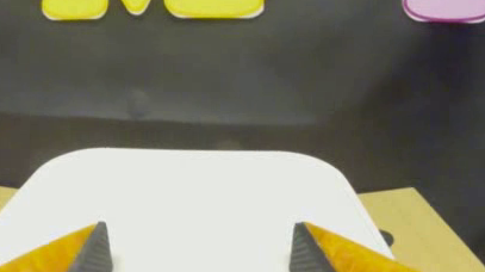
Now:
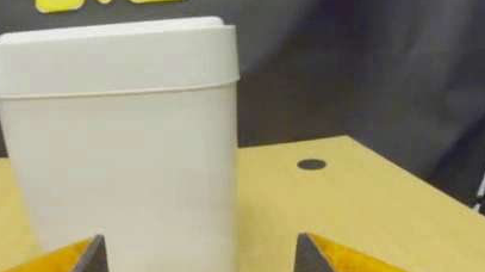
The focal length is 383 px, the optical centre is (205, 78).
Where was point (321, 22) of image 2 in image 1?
[420, 65]
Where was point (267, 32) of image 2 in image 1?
[357, 75]
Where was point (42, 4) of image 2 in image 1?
[50, 8]
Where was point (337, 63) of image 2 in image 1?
[426, 116]
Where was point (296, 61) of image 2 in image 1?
[380, 112]
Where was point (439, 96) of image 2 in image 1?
out of view
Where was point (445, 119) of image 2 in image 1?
out of view
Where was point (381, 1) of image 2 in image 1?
out of view
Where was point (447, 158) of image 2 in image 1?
out of view
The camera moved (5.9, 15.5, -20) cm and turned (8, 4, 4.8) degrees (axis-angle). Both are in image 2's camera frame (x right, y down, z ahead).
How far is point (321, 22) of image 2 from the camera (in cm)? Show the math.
Match in image 1: (420, 65)
Lens distortion: too large to triangulate
Estimated depth ≈ 74.6 cm
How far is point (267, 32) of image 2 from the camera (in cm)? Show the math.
Match in image 1: (357, 75)
Lens distortion: too large to triangulate
Estimated depth ≈ 74.7 cm
